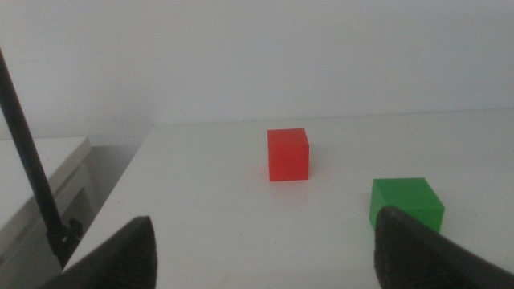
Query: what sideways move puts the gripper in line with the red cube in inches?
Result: It's 1.5 inches right.
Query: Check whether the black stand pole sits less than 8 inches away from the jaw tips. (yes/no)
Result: no
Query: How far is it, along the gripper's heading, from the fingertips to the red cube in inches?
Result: 12.8 inches in the pointing direction.
